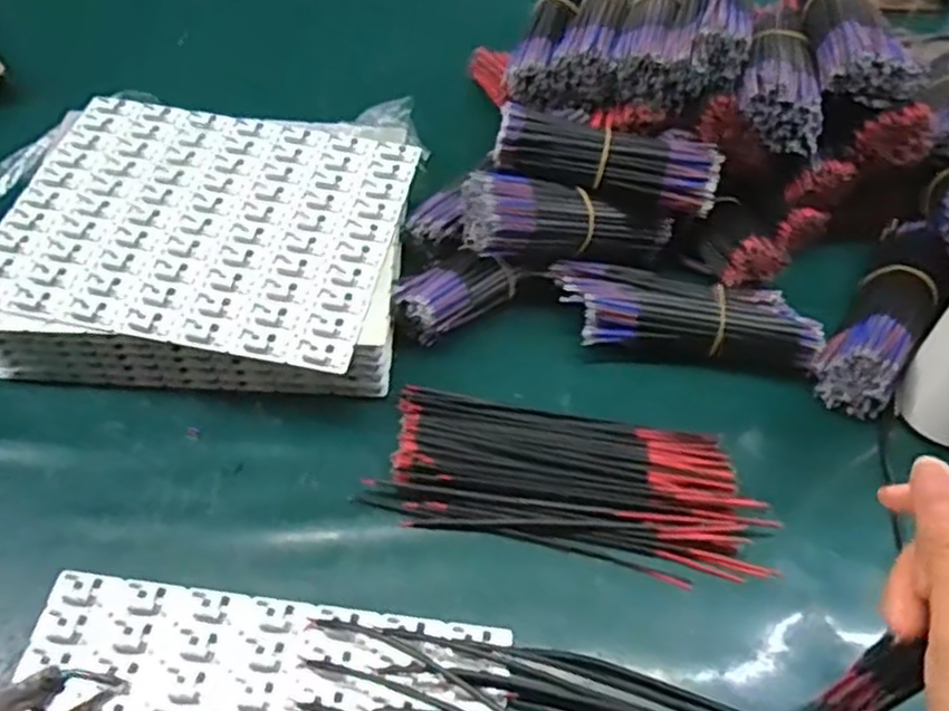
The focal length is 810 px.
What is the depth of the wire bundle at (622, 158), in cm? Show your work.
Endpoints: (495, 139), (719, 183)
Physical size ≈ 15.3 cm
Size in pixels = √((719 - 495)² + (183 - 139)²) = 228 px
Depth = focal length × physical size / size in pixels = 810 × 15.3 / 228 = 54.4 cm
